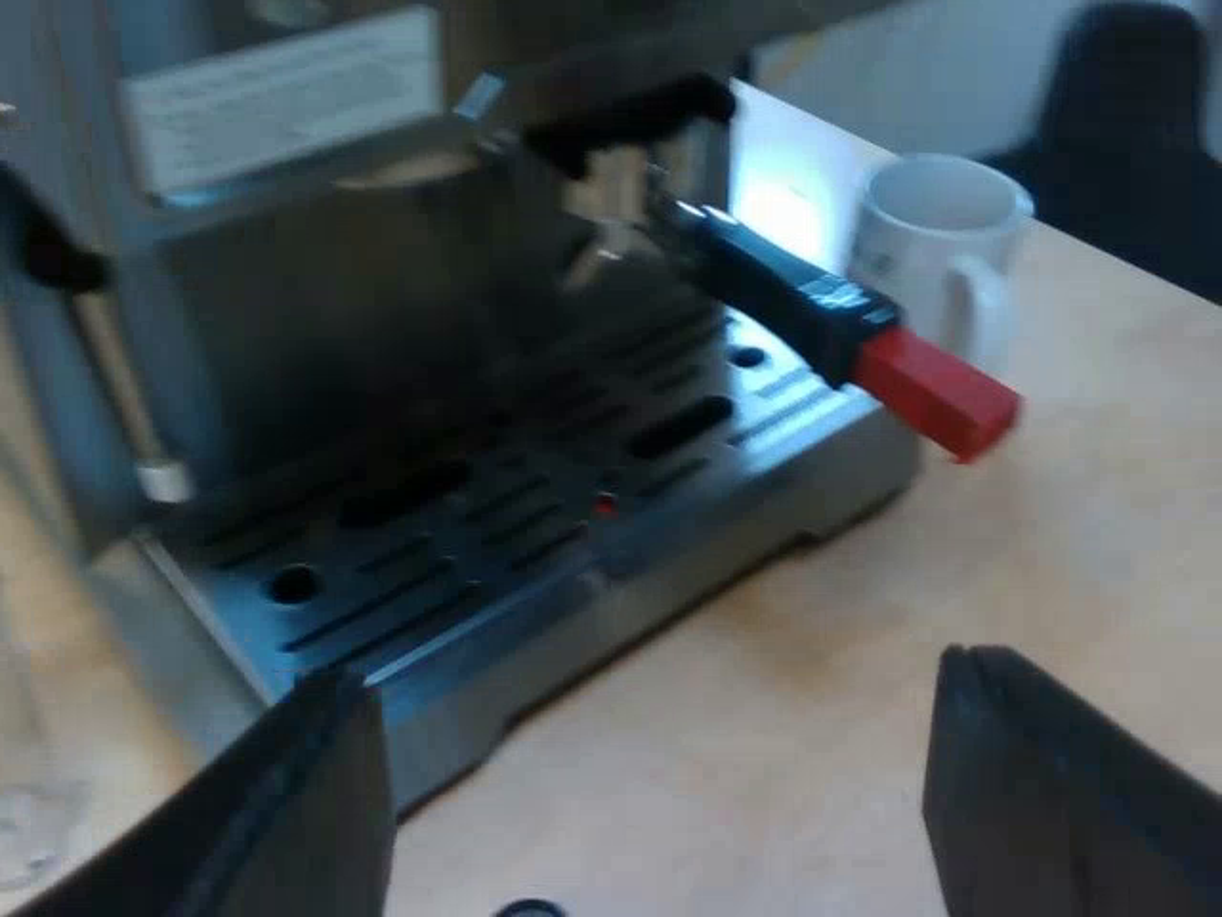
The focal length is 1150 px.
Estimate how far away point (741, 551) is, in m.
0.458
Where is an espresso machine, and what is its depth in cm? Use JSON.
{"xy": [382, 383], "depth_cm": 45.9}
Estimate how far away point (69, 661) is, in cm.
44.5
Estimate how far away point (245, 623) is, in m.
0.388
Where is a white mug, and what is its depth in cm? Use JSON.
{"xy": [938, 239], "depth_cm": 52.9}
